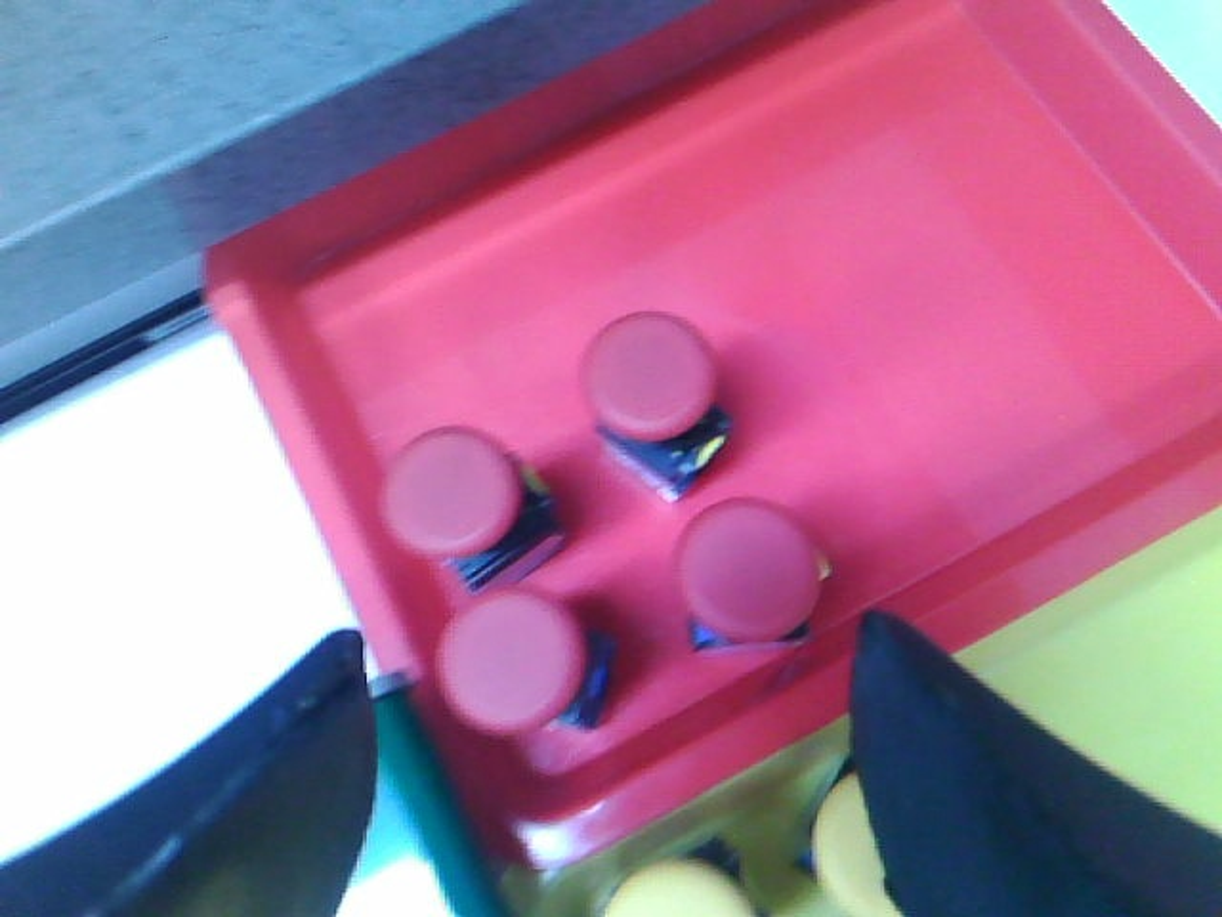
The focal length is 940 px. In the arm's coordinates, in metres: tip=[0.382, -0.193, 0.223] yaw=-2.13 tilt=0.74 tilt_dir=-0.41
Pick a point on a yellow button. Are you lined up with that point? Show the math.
Yellow button: pixel (673, 887)
Spot straight below the gripper: (706, 757)
Error right in the image ~ -0.007 m
Error up in the image ~ -0.030 m
Image right, in the arm's axes = (cos(yaw), sin(yaw)) = (cos(-2.13), sin(-2.13)) = (-0.531, -0.848)
Image up, in the arm's axes = (-sin(yaw), cos(yaw)) = (0.848, -0.531)
Move = error right * image right + error up * image up = -0.007 * (-0.531, -0.848) + (-0.030) * (0.848, -0.531) = (-0.022, 0.022) m
Goal = tip + move = (0.382, -0.193) + (-0.022, 0.022) = (0.360, -0.171) m
Distance to move = sqrt((-0.022)**2 + 0.022**2) = 0.031 m
Lined up (within 0.02 m)? 0.031 >= 0.02, so no
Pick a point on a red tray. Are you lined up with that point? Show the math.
Red tray: pixel (930, 218)
Spot straight below the gripper: (706, 757)
Error right in the image ~ 0.092 m
Error up in the image ~ 0.187 m
Image right, in the arm's axes = (cos(yaw), sin(yaw)) = (cos(-2.13), sin(-2.13)) = (-0.531, -0.848)
Image up, in the arm's axes = (-sin(yaw), cos(yaw)) = (0.848, -0.531)
Move = error right * image right + error up * image up = 0.092 * (-0.531, -0.848) + 0.187 * (0.848, -0.531) = (0.110, -0.177) m
Goal = tip + move = (0.382, -0.193) + (0.110, -0.177) = (0.492, -0.370) m
Distance to move = sqrt(0.110**2 + (-0.177)**2) = 0.208 m
Lined up (within 0.02 m)? 0.208 >= 0.02, so no
